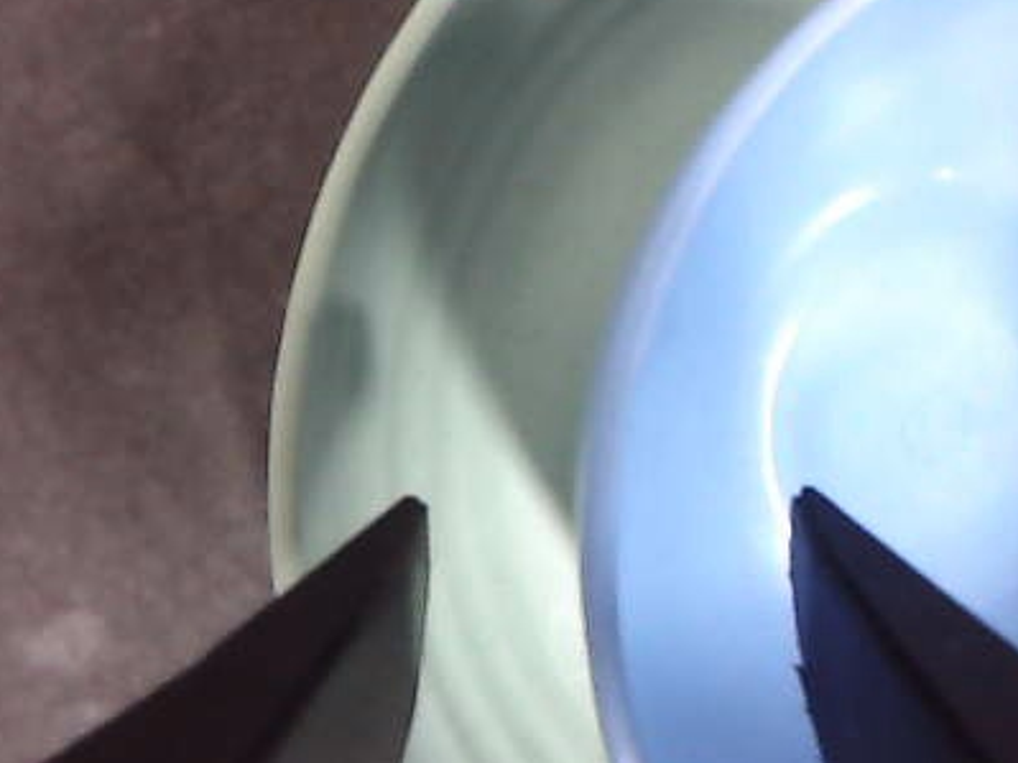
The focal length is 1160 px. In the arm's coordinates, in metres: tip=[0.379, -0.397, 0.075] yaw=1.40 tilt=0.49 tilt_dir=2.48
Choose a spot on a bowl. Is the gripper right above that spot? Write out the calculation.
Bowl: pixel (1003, 353)
Going straight down, the gripper lands at: (557, 485)
Offset right in the image ≈ 0.066 m
Offset up in the image ≈ 0.017 m
Image right, in the arm's axes = (cos(yaw), sin(yaw)) = (cos(1.40), sin(1.40)) = (0.170, 0.985)
Image up, in the arm's axes = (-sin(yaw), cos(yaw)) = (-0.985, 0.170)
Move = offset right × image right + offset up × image up = 0.066 × (0.170, 0.985) + 0.017 × (-0.985, 0.170) = (-0.006, 0.068) m
New position = tip + move = (0.379, -0.397) + (-0.006, 0.068) = (0.373, -0.329) m
Length of the move = √((-0.006)² + 0.068²) = 0.068 m
Lined up (within 0.02 m)? 0.068 ≥ 0.02, so no
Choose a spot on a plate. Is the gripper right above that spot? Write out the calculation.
Plate: pixel (470, 223)
Going straight down, the gripper lands at: (557, 485)
Offset right in the image ≈ -0.013 m
Offset up in the image ≈ 0.035 m
Image right, in the arm's axes = (cos(yaw), sin(yaw)) = (cos(1.40), sin(1.40)) = (0.170, 0.985)
Image up, in the arm's axes = (-sin(yaw), cos(yaw)) = (-0.985, 0.170)
Move = offset right × image right + offset up × image up = -0.013 × (0.170, 0.985) + 0.035 × (-0.985, 0.170) = (-0.037, -0.007) m
New position = tip + move = (0.379, -0.397) + (-0.037, -0.007) = (0.342, -0.404) m
Length of the move = √((-0.037)² + (-0.007)²) = 0.038 m
Lined up (within 0.02 m)? 0.038 ≥ 0.02, so no
